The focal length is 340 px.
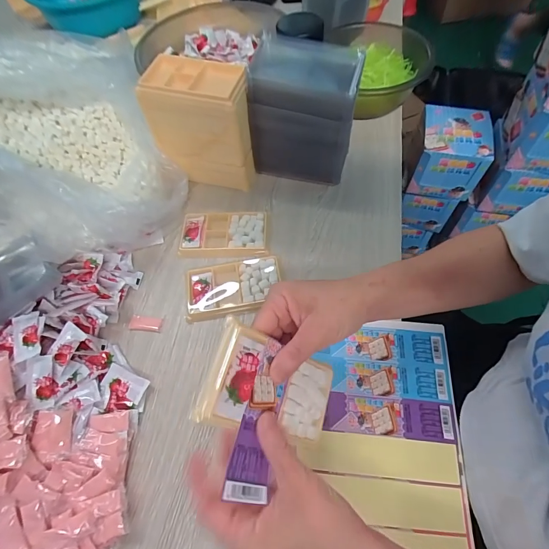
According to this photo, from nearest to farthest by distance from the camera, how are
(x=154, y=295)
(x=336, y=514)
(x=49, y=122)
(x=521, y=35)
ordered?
(x=336, y=514) < (x=154, y=295) < (x=49, y=122) < (x=521, y=35)

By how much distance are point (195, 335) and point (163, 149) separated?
11.83 inches

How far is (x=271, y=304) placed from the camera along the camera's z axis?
0.29 metres

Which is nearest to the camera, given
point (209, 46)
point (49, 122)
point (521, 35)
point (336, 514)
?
point (336, 514)

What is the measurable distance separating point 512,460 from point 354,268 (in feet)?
0.88

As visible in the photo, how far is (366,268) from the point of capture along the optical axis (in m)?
0.48

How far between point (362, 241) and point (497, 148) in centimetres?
50.4

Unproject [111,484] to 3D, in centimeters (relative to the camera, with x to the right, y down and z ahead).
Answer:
(-16.3, 21.0, 33.6)

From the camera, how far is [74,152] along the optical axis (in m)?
0.60

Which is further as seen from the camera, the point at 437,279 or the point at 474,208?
the point at 474,208

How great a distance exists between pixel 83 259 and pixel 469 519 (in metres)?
0.54

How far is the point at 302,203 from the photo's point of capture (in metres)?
0.53

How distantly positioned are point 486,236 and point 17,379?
530 mm

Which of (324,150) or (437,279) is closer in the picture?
(437,279)

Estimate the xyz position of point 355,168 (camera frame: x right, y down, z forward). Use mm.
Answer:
(135, -177, 562)

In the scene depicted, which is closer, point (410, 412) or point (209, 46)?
point (410, 412)

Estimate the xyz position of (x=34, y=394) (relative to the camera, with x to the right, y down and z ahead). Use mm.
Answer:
(-264, 132, 370)

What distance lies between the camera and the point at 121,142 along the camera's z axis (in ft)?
1.97

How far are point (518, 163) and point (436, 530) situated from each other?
71.1 centimetres

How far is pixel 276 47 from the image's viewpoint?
468 millimetres

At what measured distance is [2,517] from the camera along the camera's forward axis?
1.037ft

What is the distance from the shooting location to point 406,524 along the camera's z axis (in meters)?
0.32

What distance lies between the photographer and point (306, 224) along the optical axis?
1.671ft
